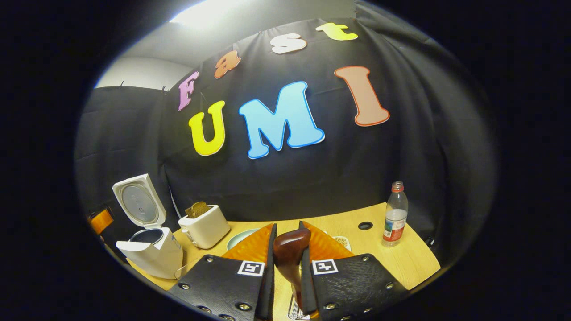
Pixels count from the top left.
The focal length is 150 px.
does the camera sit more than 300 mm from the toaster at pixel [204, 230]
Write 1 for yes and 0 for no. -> 1
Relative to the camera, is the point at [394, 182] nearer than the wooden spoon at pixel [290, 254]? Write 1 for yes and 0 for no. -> 0
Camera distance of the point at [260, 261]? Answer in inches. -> 2.9 in, roughly.
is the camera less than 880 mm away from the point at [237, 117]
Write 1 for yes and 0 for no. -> 1
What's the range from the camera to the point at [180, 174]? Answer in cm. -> I'd estimate 80.0 cm.
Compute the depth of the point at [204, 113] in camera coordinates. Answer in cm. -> Its depth is about 68.5 cm.
